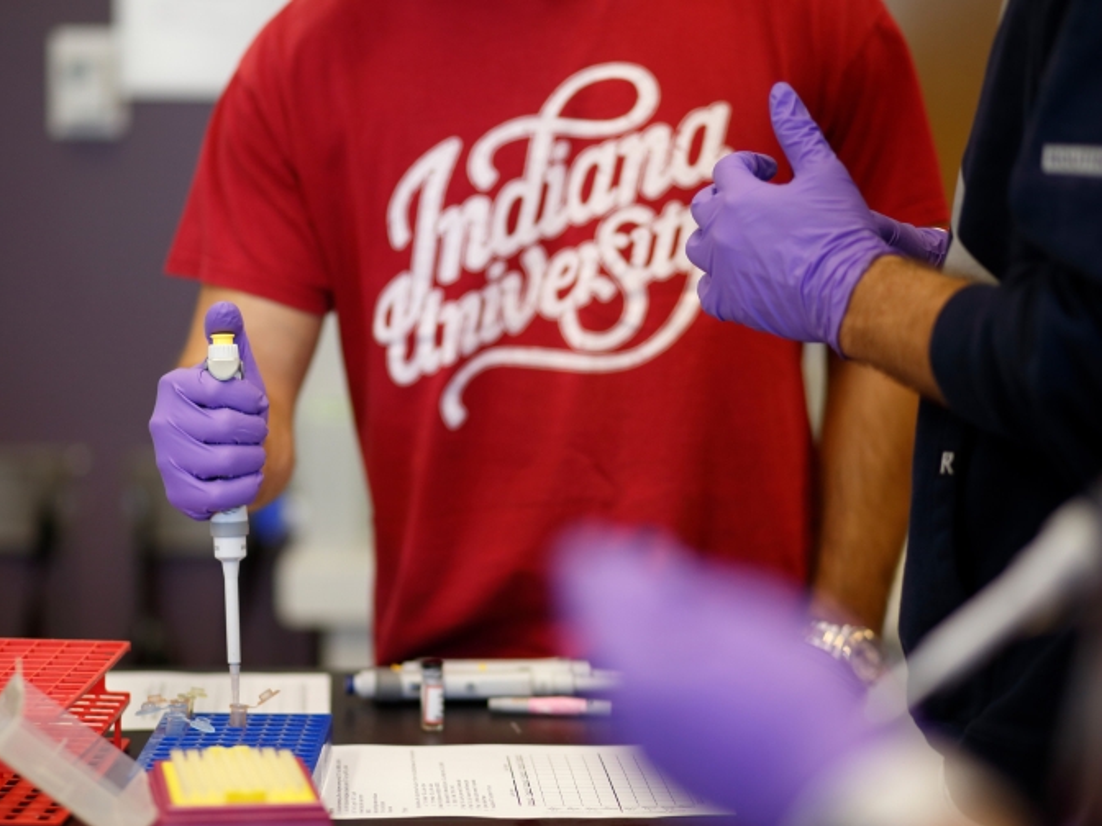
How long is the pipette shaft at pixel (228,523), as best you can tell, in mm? Around 236 mm.
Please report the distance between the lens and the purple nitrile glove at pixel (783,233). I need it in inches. Around 44.2 in.
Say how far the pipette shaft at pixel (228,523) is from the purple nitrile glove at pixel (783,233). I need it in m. Around 0.394 m.
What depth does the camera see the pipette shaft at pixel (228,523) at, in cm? Around 114.5 cm.
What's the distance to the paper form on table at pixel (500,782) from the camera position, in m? Around 1.128 m.
